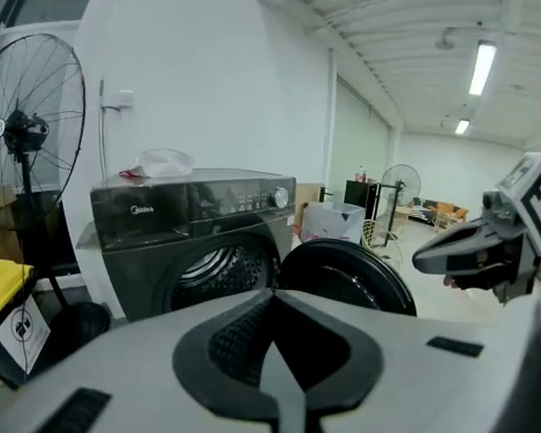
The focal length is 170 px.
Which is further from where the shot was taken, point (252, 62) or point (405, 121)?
point (405, 121)

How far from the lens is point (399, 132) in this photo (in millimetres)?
4237

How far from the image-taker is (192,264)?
0.43m

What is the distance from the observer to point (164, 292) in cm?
40.1

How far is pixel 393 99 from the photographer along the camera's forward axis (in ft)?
9.69

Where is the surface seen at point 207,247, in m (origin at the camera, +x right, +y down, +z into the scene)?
(-0.167, 0.083, 0.443)

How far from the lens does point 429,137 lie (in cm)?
386.9

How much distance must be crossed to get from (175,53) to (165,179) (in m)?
1.04

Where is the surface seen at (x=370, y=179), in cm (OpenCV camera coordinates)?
(153.8, -55.0, 240.5)

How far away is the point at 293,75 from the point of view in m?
1.36

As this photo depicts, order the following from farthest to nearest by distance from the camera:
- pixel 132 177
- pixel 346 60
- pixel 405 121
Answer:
pixel 405 121 > pixel 346 60 > pixel 132 177

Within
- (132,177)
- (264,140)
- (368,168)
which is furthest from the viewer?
(368,168)

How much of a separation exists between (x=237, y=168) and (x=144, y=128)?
2.259 feet

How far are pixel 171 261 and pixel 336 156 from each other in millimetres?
2531

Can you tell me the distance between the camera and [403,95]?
8.605ft

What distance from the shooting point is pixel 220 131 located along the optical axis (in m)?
1.12

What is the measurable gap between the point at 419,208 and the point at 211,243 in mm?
5986

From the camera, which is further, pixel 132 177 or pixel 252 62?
pixel 252 62

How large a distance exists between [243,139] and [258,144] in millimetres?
152

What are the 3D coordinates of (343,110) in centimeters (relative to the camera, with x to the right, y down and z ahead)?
(112.5, -162.4, 228.1)

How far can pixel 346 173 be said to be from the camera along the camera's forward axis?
2729mm

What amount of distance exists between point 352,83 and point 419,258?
327.7 cm

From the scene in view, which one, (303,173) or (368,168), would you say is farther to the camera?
(368,168)
